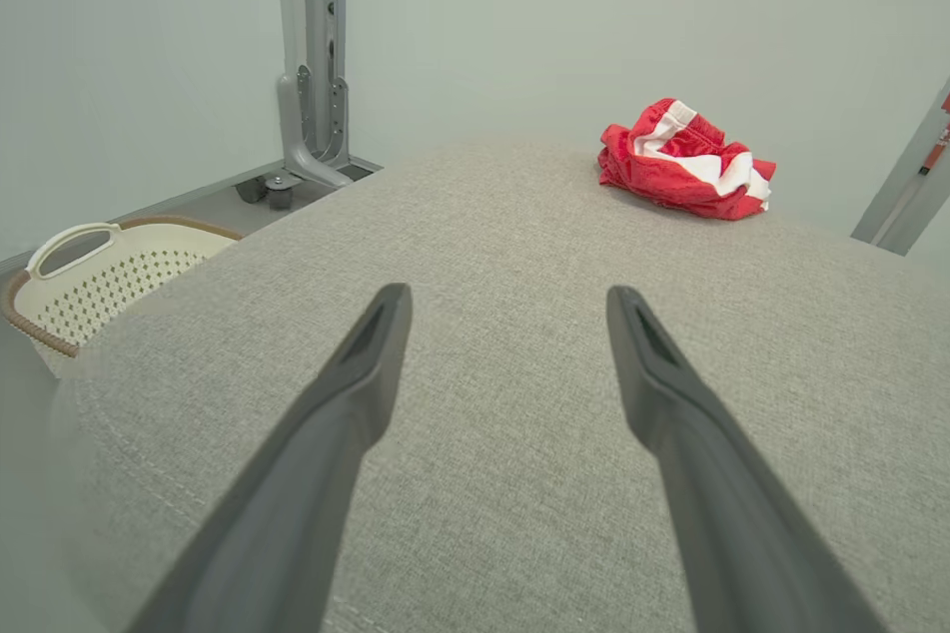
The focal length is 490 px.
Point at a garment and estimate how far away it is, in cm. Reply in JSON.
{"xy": [683, 161], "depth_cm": 39.6}
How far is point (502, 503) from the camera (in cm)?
19.7
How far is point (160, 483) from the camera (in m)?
0.199
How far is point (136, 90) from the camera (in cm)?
69.9
